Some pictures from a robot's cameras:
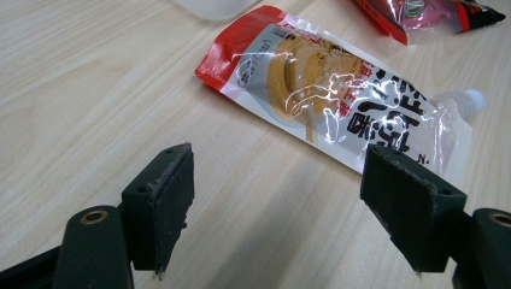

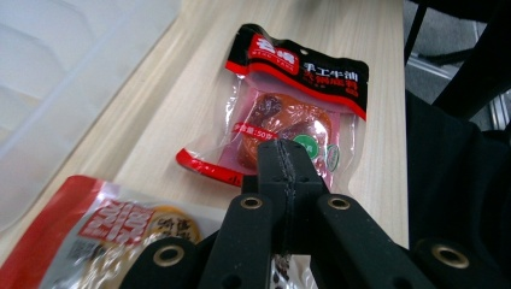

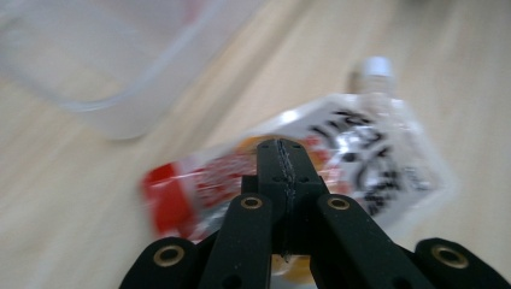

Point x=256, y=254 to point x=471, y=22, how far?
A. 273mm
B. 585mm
A
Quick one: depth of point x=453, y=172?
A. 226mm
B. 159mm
B
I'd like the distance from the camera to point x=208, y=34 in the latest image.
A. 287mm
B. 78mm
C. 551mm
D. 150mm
D
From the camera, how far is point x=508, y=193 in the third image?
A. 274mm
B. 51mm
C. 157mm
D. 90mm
C
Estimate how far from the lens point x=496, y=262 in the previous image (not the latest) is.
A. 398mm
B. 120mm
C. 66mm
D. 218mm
D
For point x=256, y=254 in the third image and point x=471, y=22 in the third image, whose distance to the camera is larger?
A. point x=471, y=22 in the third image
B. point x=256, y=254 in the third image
A
